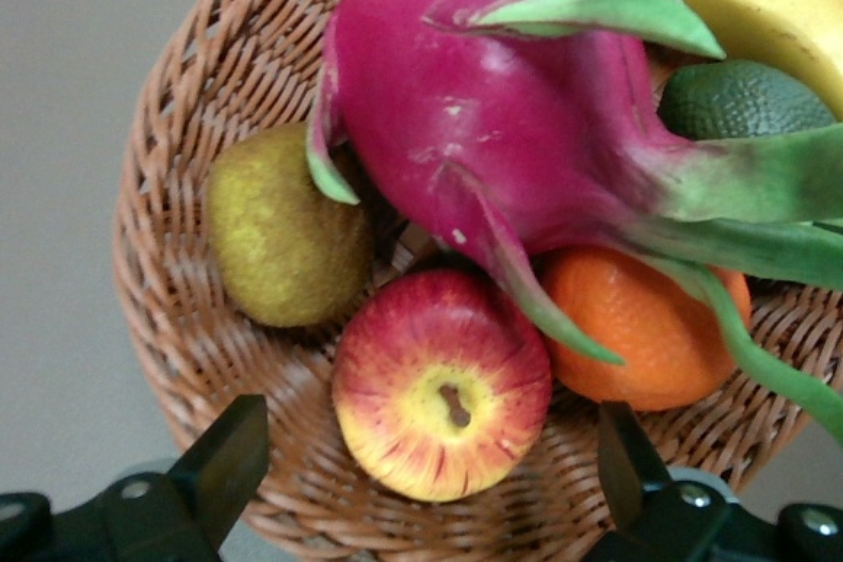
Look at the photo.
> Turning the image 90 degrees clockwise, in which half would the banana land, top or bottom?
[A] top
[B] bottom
[B] bottom
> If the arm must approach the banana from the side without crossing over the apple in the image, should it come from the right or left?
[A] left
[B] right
[B] right
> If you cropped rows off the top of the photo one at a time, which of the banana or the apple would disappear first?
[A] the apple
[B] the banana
[B] the banana
